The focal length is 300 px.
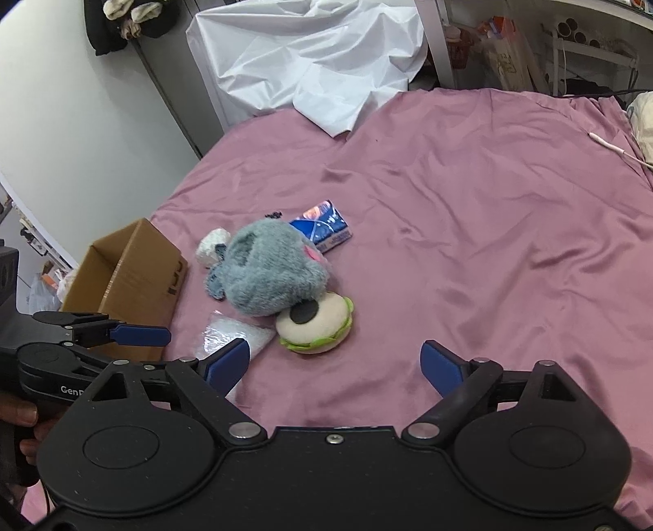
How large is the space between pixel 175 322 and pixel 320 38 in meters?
0.773

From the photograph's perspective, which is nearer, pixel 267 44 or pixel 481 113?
pixel 481 113

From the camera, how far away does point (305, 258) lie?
229mm

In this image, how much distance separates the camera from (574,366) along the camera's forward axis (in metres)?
0.163

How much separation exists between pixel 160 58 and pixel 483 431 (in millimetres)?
1767

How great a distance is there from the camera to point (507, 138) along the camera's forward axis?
0.336m

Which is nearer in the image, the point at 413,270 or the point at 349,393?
the point at 349,393

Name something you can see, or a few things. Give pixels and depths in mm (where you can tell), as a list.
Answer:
- white sheet (309,61): 657 mm
- colourful packet (322,227): 297 mm
- white cable (616,148)
- burger plush (316,323): 226 mm

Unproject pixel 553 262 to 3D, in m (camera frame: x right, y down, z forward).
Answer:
(0.190, -0.006, 0.217)

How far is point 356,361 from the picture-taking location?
218 mm

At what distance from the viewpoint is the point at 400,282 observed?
0.246 meters

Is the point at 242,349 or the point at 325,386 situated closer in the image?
the point at 242,349

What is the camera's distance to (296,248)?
9.02 inches

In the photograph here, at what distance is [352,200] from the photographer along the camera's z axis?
0.344 m

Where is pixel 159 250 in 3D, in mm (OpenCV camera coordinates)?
(-215, -22, 329)

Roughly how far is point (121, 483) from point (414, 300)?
221mm

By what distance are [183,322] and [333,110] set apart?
0.433m

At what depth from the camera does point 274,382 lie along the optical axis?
0.231 m
